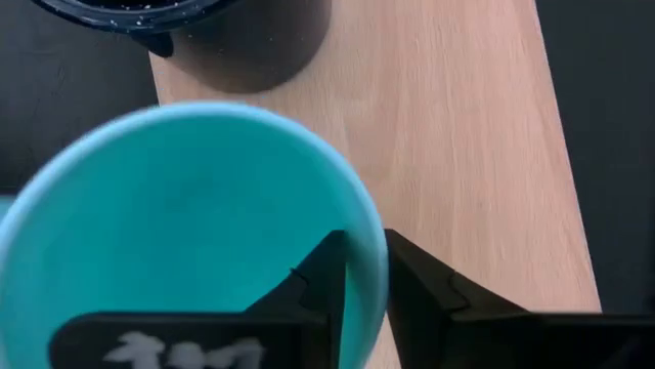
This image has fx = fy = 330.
left or right of the jaws: the turquoise mug near (165,220) Answer: left
